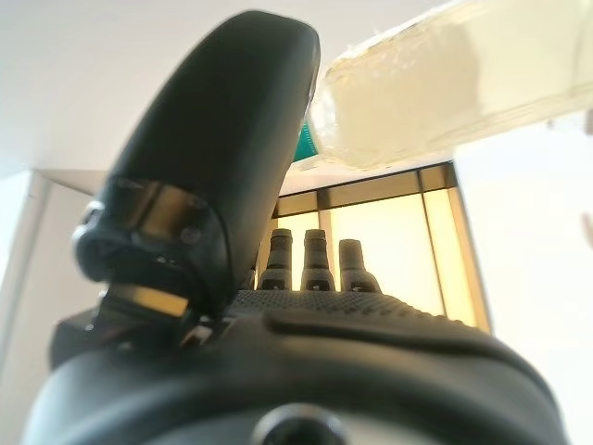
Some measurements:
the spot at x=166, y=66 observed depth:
13.0 inches
